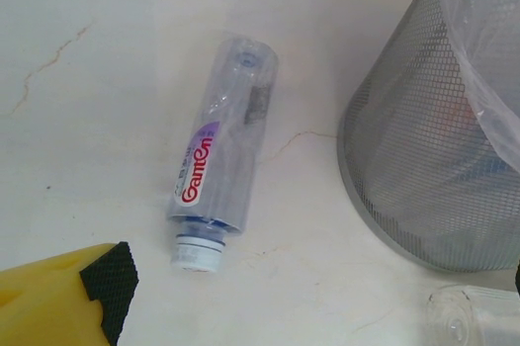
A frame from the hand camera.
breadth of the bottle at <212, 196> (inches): 2.1
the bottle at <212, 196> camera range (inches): 10.1
